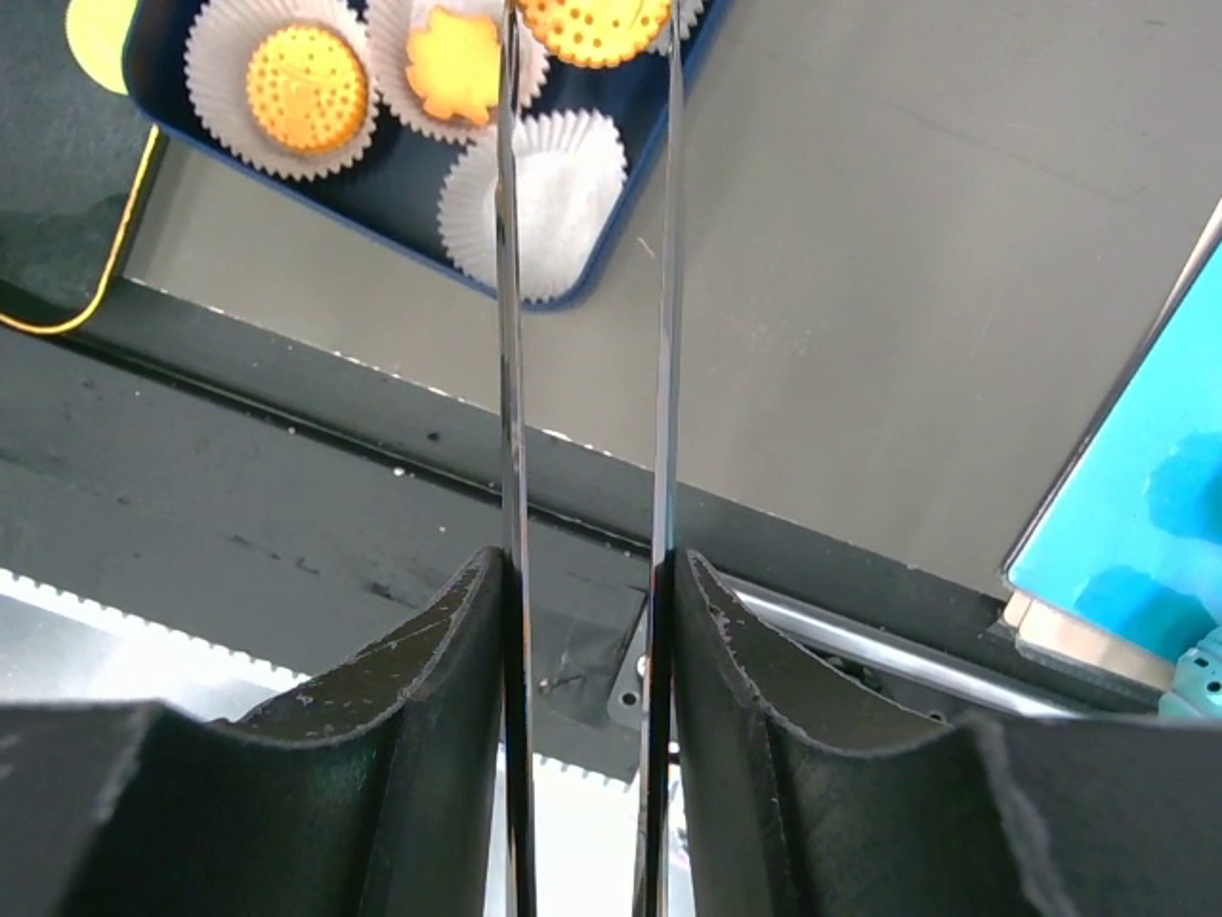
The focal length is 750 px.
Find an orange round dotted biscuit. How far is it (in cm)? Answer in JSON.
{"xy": [308, 85], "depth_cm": 29.8}
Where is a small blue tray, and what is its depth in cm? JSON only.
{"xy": [388, 191], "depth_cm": 32.2}
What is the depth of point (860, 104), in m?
0.31
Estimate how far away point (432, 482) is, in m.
0.35
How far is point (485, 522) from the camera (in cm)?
35.2
